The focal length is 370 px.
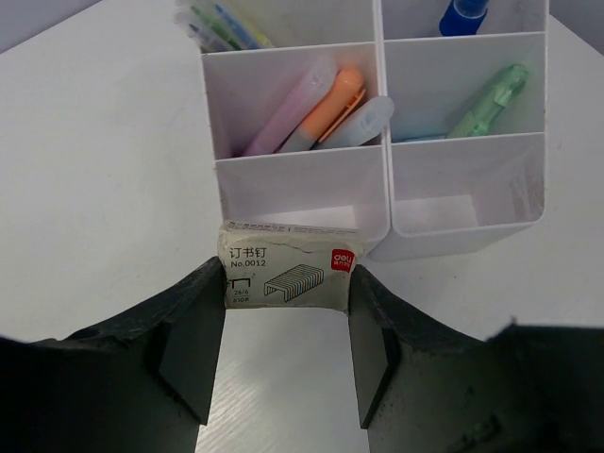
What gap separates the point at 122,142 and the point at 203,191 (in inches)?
3.17

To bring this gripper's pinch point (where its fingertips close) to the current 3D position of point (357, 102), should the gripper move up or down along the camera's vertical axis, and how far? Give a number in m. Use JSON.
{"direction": "up", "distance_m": 0.087}

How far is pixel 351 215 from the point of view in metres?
0.28

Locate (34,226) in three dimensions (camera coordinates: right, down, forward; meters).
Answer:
(-0.200, -0.003, 0.275)

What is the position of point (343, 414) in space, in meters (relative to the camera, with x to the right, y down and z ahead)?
(0.028, 0.123, 0.244)

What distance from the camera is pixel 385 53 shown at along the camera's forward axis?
20.1 centimetres

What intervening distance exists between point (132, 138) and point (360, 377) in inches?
10.67

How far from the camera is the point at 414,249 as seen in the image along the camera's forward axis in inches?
9.71

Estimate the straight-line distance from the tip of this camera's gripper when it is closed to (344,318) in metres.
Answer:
0.13

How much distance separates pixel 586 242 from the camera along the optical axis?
28.8 cm

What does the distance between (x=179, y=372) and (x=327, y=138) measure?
16.2 cm

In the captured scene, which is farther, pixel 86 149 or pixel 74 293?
pixel 86 149

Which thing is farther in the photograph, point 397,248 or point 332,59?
point 397,248

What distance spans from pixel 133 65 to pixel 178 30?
54 mm

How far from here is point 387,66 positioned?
21.1 cm

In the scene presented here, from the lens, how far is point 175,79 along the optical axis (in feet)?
1.05

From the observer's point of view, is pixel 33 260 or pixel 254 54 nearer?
pixel 254 54

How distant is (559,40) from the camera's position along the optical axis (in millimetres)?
351

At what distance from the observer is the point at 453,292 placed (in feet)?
0.89

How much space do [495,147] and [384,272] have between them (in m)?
0.11

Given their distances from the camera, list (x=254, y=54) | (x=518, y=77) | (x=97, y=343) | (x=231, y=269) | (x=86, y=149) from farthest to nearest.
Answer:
(x=86, y=149) → (x=518, y=77) → (x=254, y=54) → (x=231, y=269) → (x=97, y=343)

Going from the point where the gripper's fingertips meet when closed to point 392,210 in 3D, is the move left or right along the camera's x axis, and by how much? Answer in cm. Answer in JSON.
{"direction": "right", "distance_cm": 5.6}

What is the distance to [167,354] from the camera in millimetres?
82

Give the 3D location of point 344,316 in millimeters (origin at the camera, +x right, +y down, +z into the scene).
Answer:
(30, 62, 264)

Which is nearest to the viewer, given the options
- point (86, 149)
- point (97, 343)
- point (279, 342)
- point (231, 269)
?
point (97, 343)

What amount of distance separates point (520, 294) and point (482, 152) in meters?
0.12

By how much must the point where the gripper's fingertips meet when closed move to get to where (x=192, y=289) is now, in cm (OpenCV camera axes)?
(-2.6, 0.1, -4.0)
